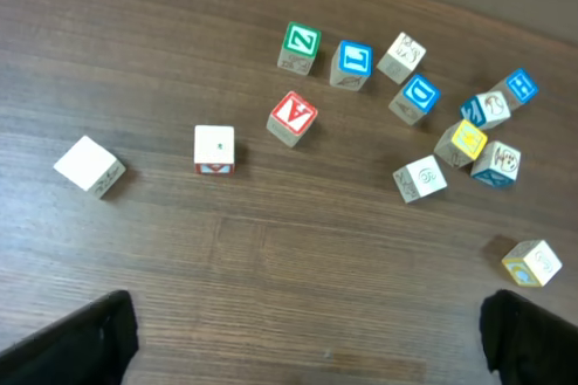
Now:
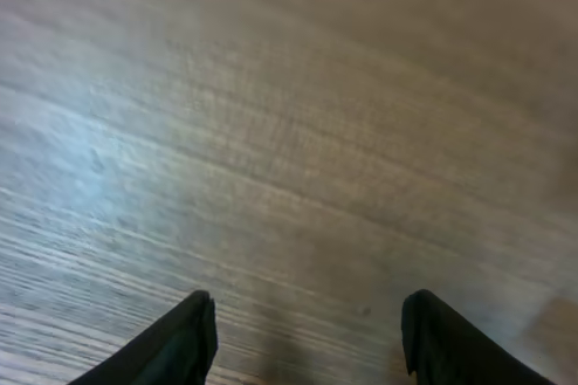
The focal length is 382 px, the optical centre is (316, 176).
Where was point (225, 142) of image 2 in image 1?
[73, 51]
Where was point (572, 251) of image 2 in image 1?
[264, 77]
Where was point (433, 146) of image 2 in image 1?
[183, 40]
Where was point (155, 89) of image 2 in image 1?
[33, 32]
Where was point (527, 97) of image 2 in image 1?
[233, 12]
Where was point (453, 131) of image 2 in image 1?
[193, 32]
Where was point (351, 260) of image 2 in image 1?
[145, 93]
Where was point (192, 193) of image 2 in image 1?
[60, 75]
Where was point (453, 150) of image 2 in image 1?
[194, 40]
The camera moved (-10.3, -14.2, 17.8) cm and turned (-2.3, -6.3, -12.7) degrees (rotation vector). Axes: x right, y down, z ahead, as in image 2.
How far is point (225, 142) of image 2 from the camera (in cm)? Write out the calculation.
In image 1: (73, 51)
Lens distortion: small
Corrected for the turn = (73, 51) rotated by (2.3, 6.3, 12.7) degrees = (158, -3)
Shift in y = -3 − 142 = -145 px
Pixels from centre = -3 − 176 = -179 px
Depth = (focal length × move down − pixels from centre × move ahead) / shift = (382 × (-14.2) − (-179) × 17.8) / (-145) = (-5424.4 − (-3186.2)) / (-145) = -2238.2 / (-145) = 15.4 cm
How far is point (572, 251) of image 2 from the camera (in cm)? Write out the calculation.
In image 1: (264, 77)
Lens distortion: small
Corrected for the turn = (264, 77) rotated by (2.3, 6.3, 12.7) degrees = (330, 57)
Shift in x = 330 − 572 = -242 px
Pixels from centre = 330 − 316 = 14 px
Depth = (focal length × move right − pixels from centre × move ahead) / shift = (382 × (-10.3) − 14 × 17.8) / (-242) = (-3934.6 − 249.2) / (-242) = -4183.8 / (-242) = 17.3 cm
